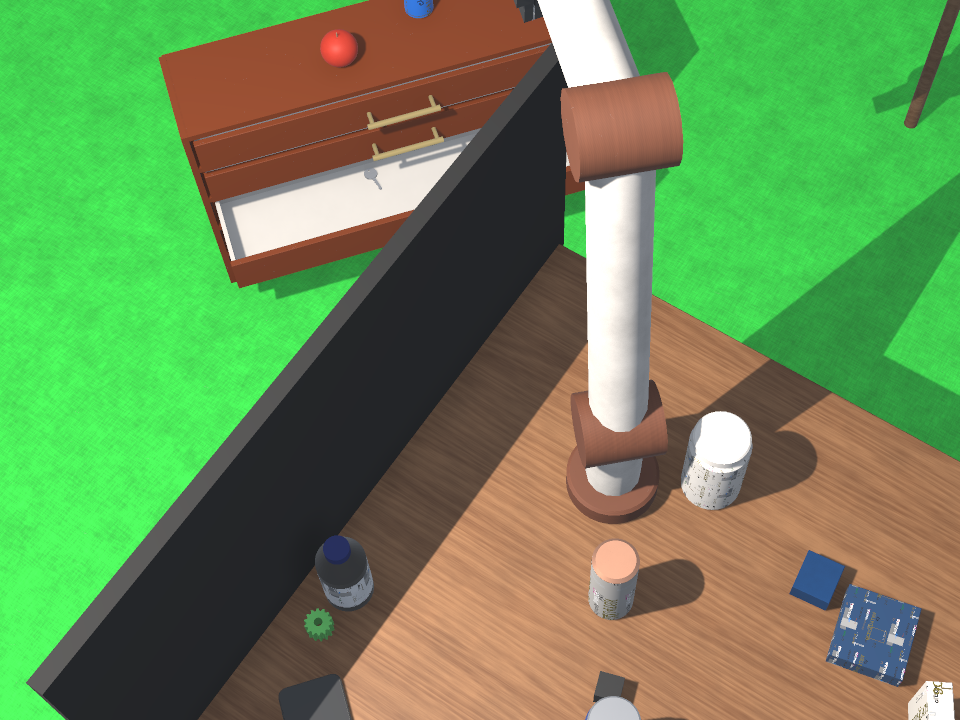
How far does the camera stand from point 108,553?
277.5 centimetres

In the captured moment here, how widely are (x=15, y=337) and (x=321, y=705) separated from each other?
1.571 meters

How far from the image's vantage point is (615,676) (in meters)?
1.683

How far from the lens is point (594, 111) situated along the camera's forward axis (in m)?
1.293

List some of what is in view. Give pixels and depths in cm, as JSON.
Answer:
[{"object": "block", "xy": [817, 580], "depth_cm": 173.0}]

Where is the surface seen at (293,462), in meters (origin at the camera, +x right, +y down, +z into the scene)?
(-0.196, 0.108, 1.562)

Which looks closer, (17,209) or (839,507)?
(839,507)

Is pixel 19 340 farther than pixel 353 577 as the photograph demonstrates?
Yes

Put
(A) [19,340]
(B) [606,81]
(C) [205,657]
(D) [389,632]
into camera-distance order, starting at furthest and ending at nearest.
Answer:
(A) [19,340], (D) [389,632], (C) [205,657], (B) [606,81]

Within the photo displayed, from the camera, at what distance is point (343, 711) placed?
5.561 feet

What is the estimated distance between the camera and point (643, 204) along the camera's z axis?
54.11 inches

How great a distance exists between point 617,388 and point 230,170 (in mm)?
1341

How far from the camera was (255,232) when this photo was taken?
9.368ft

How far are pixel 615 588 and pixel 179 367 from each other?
1531 mm

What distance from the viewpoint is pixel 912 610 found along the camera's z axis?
5.602ft

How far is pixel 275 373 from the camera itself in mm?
2943

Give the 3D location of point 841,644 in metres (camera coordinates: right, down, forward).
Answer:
(0.412, 0.324, 1.691)

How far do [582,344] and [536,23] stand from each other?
99.1 centimetres
